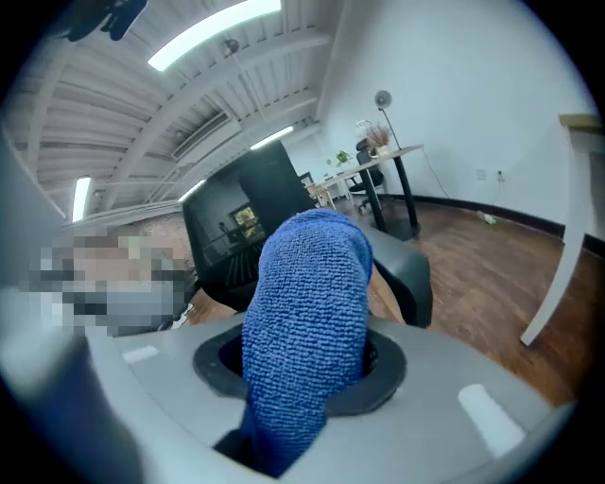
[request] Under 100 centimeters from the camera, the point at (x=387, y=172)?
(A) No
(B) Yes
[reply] A
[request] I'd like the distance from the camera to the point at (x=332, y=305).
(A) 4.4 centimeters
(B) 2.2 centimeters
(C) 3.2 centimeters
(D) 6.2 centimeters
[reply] D
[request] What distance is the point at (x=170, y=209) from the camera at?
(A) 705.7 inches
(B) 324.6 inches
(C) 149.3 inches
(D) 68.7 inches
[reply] C
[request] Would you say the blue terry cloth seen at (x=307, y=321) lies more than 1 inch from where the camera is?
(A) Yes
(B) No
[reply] A
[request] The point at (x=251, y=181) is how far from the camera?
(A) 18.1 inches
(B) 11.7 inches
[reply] A
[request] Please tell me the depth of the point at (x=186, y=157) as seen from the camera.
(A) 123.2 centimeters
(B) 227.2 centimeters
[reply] B
